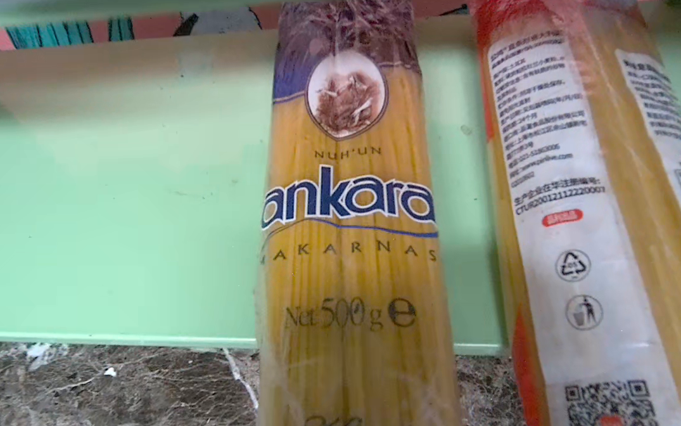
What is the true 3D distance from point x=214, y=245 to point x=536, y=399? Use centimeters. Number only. 14.3
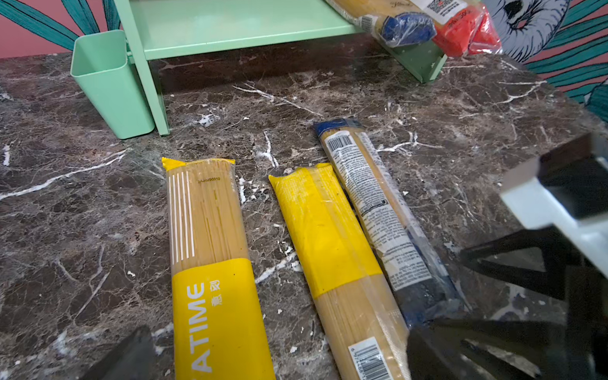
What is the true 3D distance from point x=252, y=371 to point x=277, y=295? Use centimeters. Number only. 7.4
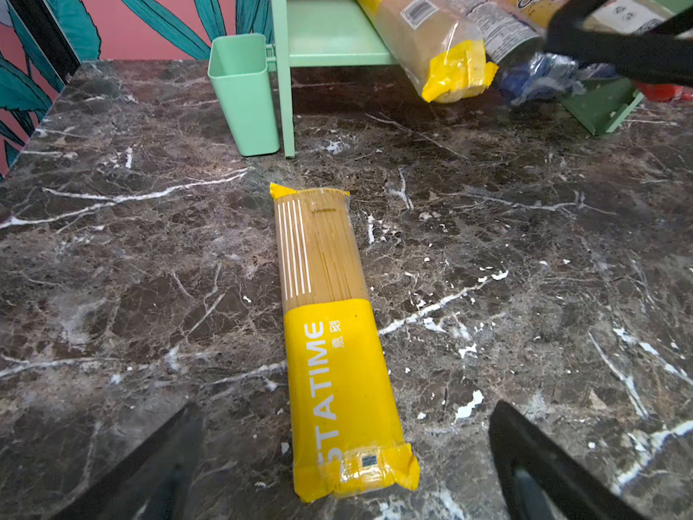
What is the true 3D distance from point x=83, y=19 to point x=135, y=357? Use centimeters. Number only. 56.7
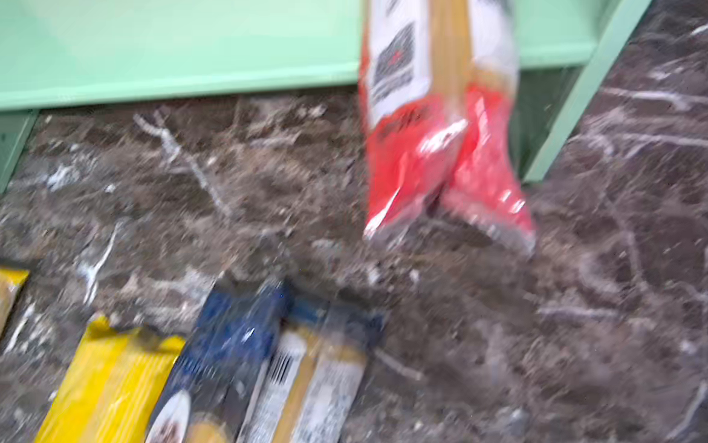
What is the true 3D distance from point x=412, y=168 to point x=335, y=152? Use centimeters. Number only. 20.2
